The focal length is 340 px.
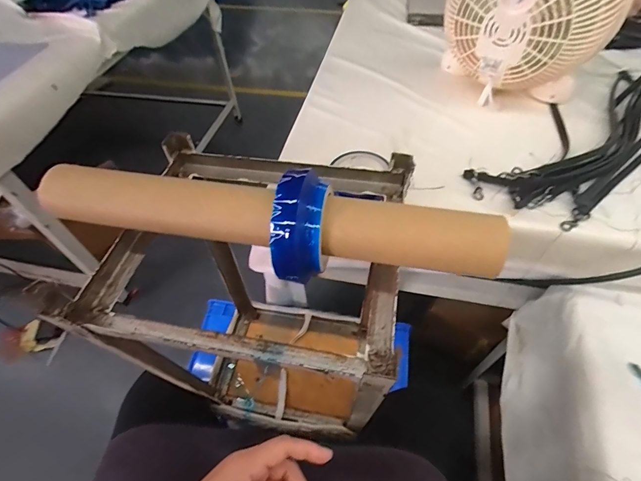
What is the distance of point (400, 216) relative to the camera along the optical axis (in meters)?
0.331

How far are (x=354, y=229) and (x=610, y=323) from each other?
47.1 centimetres

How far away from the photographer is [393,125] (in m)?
0.619

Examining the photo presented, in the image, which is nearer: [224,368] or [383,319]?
[383,319]

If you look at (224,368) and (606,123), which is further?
(224,368)

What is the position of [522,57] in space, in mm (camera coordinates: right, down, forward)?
(333, -301, 568)

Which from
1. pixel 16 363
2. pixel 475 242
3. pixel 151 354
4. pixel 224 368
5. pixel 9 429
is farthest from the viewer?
pixel 9 429

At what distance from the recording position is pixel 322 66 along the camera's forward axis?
0.805 meters

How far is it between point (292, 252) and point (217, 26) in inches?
64.44

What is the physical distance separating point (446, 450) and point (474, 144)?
97.2cm

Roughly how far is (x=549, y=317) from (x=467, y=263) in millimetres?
374

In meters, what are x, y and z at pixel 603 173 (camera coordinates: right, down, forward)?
(0.441, -0.104, 0.535)

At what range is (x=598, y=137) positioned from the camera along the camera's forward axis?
588mm

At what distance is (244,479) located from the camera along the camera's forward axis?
0.281 metres

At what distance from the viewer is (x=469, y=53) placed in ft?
2.025

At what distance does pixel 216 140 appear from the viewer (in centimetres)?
193.0

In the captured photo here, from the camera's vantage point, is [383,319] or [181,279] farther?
[181,279]

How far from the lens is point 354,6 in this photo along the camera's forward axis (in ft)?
3.140

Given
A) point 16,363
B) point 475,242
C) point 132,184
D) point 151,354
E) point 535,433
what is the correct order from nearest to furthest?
point 475,242 → point 132,184 → point 151,354 → point 535,433 → point 16,363

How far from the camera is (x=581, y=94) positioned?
682 mm

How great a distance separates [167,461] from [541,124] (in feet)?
2.816

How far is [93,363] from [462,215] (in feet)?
5.323

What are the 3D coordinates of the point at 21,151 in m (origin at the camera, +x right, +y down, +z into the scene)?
(-0.740, -0.220, 0.854)
